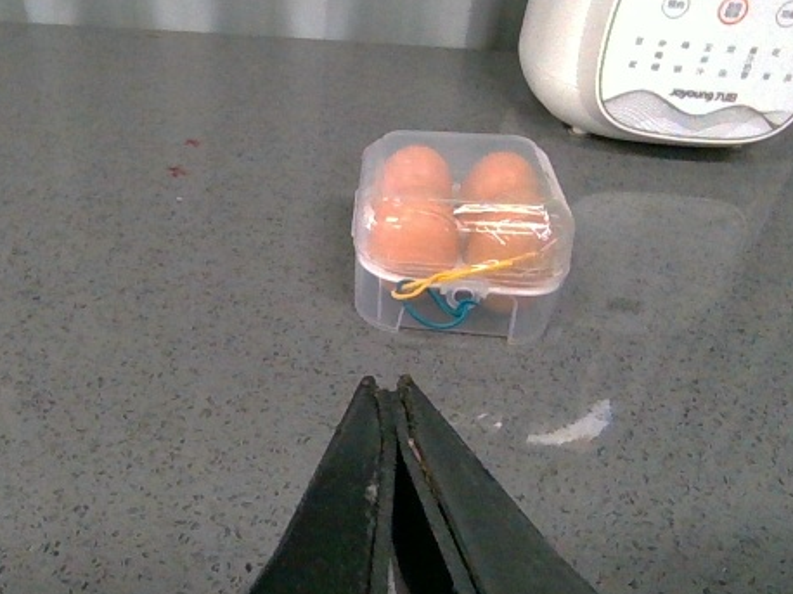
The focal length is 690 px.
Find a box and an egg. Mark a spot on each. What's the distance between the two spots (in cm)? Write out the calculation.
Box: at (463, 219), depth ≈ 31.6 cm
Egg: at (416, 172), depth ≈ 34.6 cm
Difference in the image plane ≈ 3.0 cm
Depth difference = 34.6 - 31.6 = 3.0 cm
Distance = √(difference in the image plane² + depth difference²) = √(3.0² + 3.0²) = 4.2 cm
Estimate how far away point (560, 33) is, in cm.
51.0
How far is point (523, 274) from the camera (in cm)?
30.7
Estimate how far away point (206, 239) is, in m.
0.392
